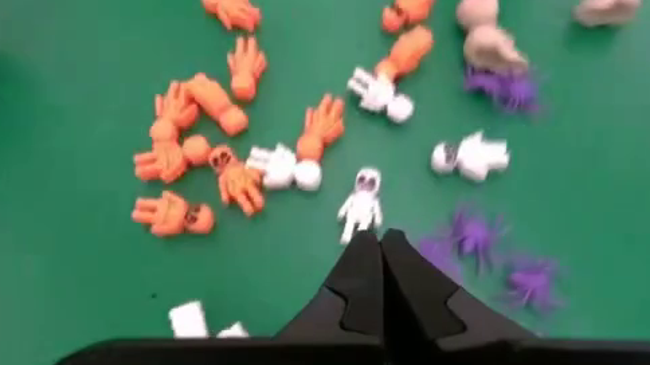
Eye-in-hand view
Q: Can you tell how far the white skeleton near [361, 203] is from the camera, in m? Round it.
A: 0.19
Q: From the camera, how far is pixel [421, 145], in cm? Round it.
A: 21
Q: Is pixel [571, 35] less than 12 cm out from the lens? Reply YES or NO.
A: NO
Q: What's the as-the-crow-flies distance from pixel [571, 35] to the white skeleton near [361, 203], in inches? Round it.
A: 6
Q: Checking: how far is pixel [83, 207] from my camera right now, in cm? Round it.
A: 21
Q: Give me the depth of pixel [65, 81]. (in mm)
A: 236
